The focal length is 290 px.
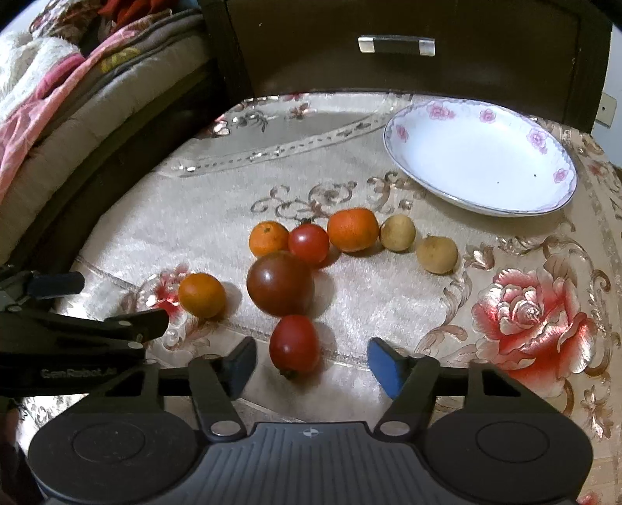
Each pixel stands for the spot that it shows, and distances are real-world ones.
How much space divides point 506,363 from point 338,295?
0.114 metres

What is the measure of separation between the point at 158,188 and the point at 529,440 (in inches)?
14.12

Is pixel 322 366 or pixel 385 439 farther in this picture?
pixel 322 366

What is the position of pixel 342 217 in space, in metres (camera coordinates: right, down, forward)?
(0.019, -0.036, 0.183)

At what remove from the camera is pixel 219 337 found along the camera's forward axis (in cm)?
18.0

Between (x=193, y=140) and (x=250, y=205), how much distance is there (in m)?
0.183

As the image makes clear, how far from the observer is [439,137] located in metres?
0.237

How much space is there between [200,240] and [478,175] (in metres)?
0.246

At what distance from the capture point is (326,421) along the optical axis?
0.140 m

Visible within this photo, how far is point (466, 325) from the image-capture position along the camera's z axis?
0.497ft

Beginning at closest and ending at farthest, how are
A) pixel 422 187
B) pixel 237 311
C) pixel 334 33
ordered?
1. pixel 237 311
2. pixel 422 187
3. pixel 334 33

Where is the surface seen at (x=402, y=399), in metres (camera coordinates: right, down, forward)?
(0.023, 0.033, 0.067)

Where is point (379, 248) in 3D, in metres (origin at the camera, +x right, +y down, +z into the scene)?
(0.046, -0.017, 0.195)

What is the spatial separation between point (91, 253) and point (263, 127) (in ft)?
0.830

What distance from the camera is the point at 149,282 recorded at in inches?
8.57

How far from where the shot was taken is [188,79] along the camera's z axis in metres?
0.331

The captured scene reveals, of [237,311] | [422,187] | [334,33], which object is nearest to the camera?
[237,311]

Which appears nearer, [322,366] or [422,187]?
[322,366]

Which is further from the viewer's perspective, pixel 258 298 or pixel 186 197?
pixel 186 197

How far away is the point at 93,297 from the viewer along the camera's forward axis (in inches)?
8.48

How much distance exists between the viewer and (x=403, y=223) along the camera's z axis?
17.6 centimetres

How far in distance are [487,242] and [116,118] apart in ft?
1.303

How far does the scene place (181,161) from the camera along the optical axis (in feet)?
1.019
